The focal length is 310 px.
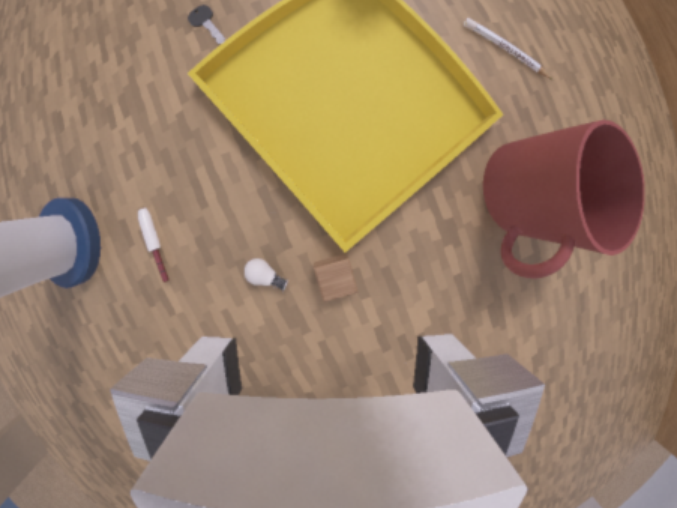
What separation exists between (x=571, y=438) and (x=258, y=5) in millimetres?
679

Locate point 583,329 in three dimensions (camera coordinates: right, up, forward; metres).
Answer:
(0.299, -0.093, 0.286)

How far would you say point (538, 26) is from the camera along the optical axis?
0.223m

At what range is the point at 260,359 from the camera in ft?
0.857

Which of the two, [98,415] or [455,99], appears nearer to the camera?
[455,99]

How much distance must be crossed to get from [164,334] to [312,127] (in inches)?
9.01

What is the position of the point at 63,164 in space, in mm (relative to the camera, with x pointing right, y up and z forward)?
(-279, 91, 215)

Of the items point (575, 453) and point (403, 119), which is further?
point (575, 453)

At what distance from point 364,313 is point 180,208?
18.0 centimetres

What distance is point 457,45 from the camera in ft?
0.737

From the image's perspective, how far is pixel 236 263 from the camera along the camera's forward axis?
0.245m

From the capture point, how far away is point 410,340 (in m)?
0.267

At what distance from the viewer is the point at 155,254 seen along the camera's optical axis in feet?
0.755

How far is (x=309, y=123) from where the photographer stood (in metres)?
0.228

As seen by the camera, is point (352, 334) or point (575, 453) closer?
point (352, 334)

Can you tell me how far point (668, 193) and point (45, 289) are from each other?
0.847 meters

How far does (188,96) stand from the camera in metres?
0.218
